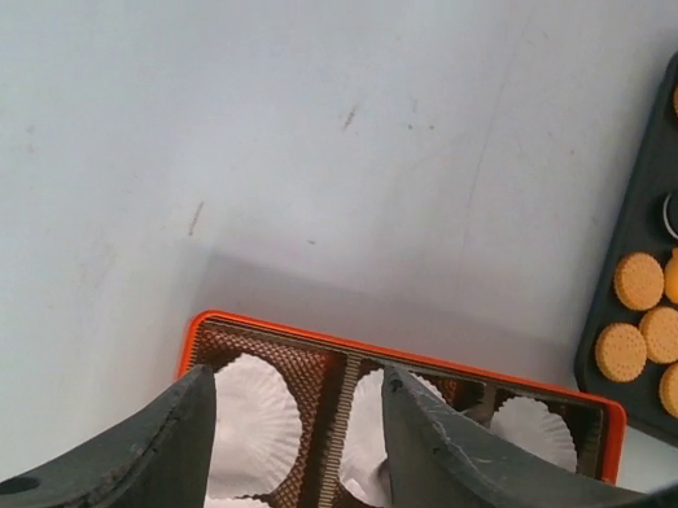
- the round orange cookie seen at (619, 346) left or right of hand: right
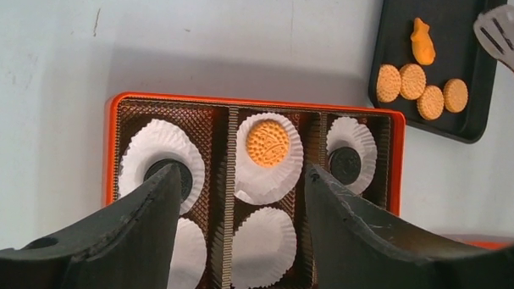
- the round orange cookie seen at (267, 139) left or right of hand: right
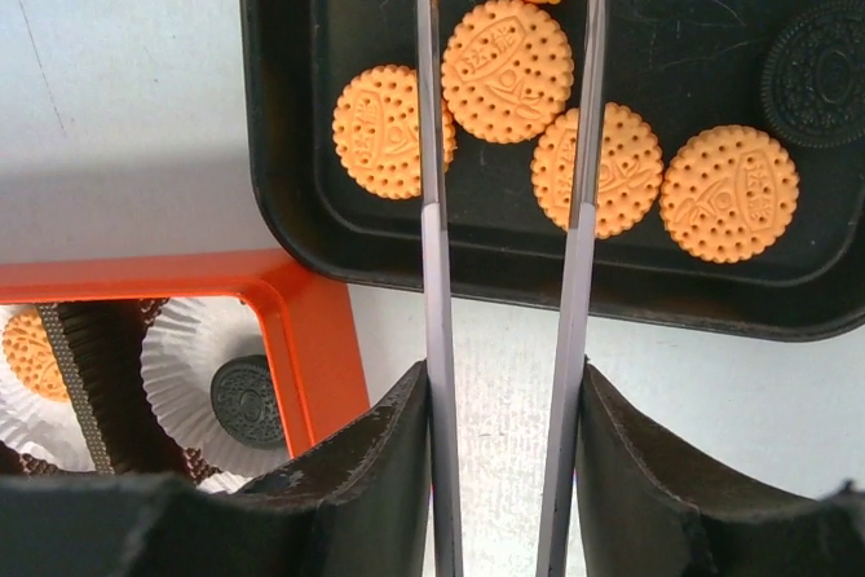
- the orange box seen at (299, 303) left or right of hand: left
